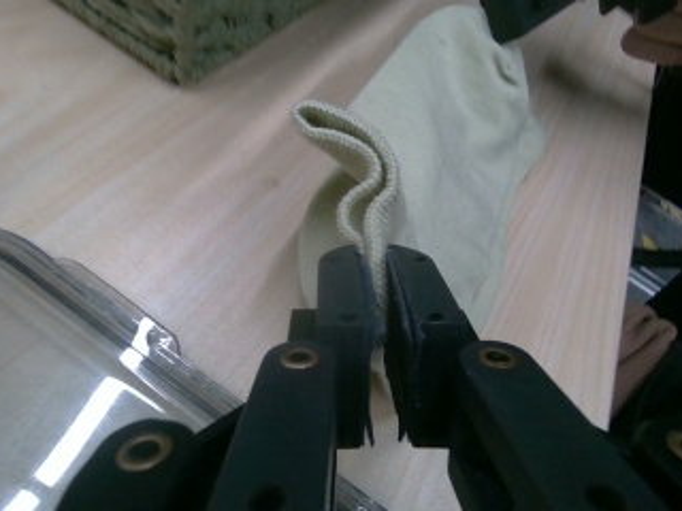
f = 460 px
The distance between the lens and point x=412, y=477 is 13.4 centimeters.
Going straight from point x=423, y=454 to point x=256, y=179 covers 10.8 centimeters.
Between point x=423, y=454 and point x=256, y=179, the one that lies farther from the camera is point x=256, y=179.
